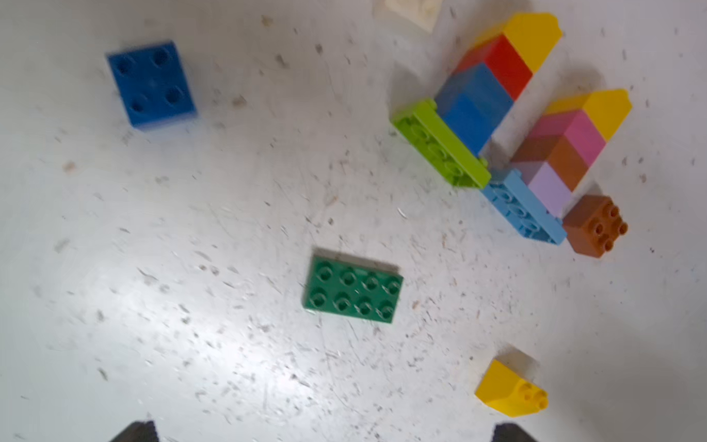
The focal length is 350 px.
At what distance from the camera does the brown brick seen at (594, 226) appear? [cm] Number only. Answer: 26.2
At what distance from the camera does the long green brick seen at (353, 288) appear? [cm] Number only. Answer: 22.0
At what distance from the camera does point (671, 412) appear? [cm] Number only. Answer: 36.2
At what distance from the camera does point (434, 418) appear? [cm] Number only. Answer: 26.6
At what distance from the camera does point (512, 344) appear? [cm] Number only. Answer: 28.2
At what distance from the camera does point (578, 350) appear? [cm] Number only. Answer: 30.7
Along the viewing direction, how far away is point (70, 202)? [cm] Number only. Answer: 17.0
